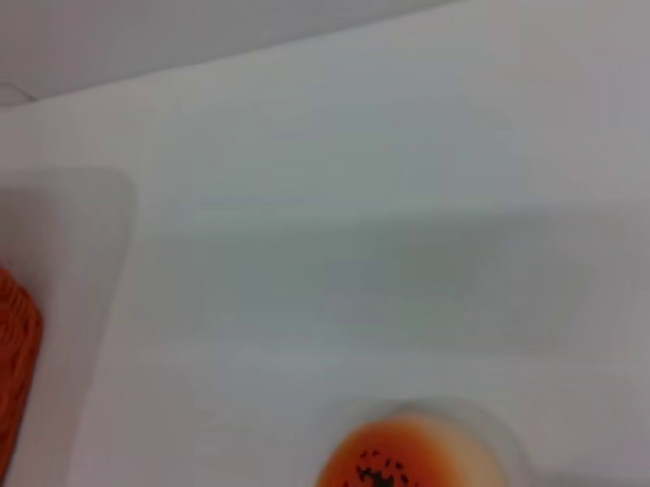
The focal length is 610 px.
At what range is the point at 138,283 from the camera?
34.0 centimetres

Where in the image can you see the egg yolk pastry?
(406, 461)

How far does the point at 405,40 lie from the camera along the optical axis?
1.041ft

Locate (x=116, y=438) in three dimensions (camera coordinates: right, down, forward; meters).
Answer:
(-0.108, 0.097, 0.311)

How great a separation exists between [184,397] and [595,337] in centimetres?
18.9

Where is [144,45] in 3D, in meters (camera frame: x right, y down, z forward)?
(-0.109, -0.117, 0.361)

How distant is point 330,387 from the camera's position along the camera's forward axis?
0.27 meters

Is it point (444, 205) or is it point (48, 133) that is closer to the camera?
point (444, 205)

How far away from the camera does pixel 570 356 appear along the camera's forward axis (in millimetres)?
234

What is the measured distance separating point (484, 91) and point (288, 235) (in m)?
0.12

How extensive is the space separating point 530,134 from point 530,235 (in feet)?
0.16

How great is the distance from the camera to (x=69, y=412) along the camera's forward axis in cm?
33.0

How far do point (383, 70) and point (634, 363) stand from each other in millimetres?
182

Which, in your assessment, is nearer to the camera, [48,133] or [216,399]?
[216,399]

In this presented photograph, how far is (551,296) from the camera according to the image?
24.4 cm

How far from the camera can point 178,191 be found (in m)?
0.35

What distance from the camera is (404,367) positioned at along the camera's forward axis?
0.26 metres

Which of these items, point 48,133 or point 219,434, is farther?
point 48,133
